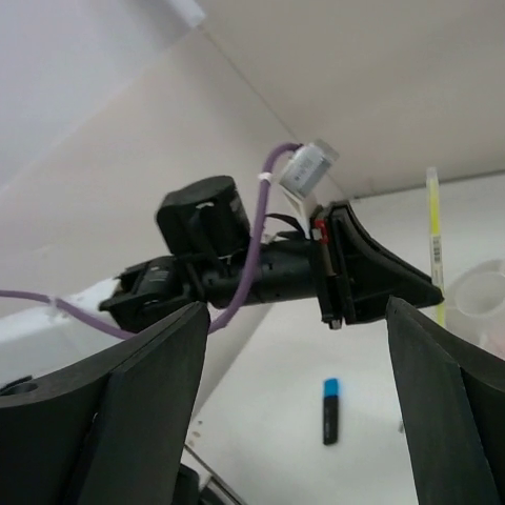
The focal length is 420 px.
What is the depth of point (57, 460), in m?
0.06
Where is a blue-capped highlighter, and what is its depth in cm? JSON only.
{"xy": [331, 386], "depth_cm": 65.7}
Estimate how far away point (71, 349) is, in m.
0.38
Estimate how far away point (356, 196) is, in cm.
113.9
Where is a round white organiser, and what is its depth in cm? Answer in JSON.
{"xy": [497, 302], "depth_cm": 46.5}
